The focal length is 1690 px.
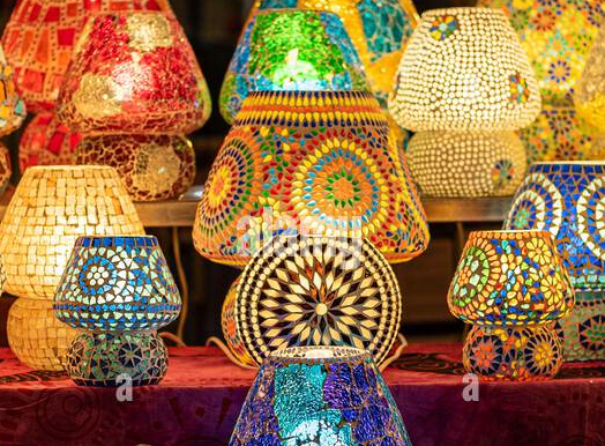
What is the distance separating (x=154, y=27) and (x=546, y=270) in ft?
3.50

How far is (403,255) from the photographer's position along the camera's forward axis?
3.44 m

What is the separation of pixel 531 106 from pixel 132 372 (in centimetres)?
111

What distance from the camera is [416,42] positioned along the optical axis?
3682 mm

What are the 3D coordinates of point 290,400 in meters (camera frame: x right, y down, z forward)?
(-0.02, 0.30, 2.84)

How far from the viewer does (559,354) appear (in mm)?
3226

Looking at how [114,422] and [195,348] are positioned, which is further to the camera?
[195,348]

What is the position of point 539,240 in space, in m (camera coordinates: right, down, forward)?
(0.45, 0.03, 3.18)

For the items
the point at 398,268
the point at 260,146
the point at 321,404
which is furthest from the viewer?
the point at 398,268

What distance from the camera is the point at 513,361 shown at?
126 inches

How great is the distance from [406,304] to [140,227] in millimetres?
2989

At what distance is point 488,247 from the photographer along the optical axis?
3173 millimetres

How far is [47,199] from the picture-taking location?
3338mm

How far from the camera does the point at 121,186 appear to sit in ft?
11.1

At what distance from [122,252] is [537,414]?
0.84m

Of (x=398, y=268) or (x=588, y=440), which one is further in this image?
(x=398, y=268)

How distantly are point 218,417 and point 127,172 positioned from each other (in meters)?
0.79

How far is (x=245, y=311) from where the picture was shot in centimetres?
324

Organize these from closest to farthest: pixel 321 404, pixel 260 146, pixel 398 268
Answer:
pixel 321 404 → pixel 260 146 → pixel 398 268

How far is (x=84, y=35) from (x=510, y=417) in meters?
1.33

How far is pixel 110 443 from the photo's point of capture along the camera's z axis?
3.14m

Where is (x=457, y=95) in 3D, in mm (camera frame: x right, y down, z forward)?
(330, -271, 3603)

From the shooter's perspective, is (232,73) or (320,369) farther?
(232,73)
